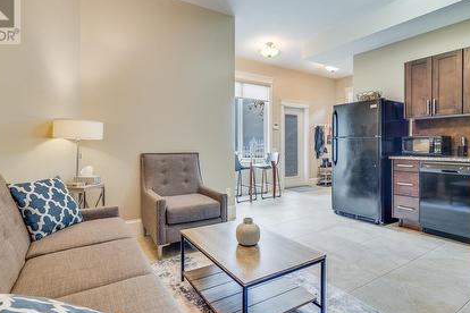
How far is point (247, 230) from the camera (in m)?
1.648
